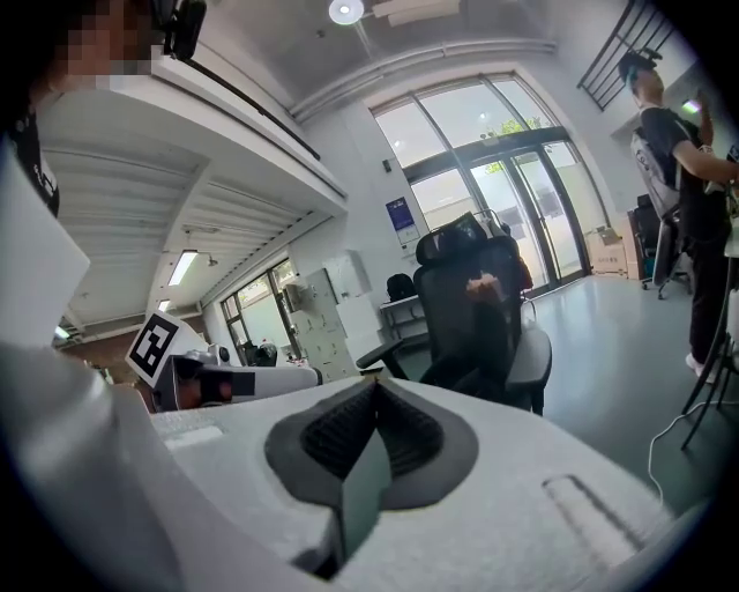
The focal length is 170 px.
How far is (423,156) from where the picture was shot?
8.257 feet

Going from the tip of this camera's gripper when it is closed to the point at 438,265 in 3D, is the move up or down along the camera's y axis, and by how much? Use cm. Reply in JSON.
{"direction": "up", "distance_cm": 17.9}

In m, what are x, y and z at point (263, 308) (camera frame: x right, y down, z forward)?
(-2.624, 0.418, 3.778)

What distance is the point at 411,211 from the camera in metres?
2.394

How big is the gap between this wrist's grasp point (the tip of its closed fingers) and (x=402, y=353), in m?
2.525

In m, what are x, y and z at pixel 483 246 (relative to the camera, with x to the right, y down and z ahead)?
(0.451, -0.180, 0.637)

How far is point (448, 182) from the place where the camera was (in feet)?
8.271

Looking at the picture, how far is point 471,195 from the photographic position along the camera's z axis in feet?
7.910

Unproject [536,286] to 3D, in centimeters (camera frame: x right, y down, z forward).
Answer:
(264.3, -7.3, 222.4)

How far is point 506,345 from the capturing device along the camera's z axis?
0.569 metres

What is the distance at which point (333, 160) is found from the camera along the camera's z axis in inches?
104.37

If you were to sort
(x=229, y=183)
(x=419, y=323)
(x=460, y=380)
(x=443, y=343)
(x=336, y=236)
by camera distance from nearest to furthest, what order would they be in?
(x=460, y=380) → (x=443, y=343) → (x=229, y=183) → (x=419, y=323) → (x=336, y=236)

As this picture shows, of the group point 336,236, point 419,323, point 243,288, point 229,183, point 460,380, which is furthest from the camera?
point 243,288

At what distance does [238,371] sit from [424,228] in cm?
259.2

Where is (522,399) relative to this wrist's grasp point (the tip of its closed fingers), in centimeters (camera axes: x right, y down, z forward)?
(41.0, 24.1, 23.3)

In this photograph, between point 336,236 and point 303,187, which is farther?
point 336,236

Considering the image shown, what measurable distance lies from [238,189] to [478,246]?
2.358 metres

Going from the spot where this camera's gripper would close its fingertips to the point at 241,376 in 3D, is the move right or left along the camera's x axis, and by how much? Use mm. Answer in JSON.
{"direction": "left", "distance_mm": 102}

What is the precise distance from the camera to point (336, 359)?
2.515 metres

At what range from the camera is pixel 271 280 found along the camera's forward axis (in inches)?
142.23

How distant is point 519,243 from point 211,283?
6.790m

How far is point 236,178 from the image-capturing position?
4.128ft

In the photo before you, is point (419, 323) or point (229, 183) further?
point (419, 323)

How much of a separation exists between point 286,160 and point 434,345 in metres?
2.070

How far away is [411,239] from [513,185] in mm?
2035

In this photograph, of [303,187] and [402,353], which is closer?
[303,187]

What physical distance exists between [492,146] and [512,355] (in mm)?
3442
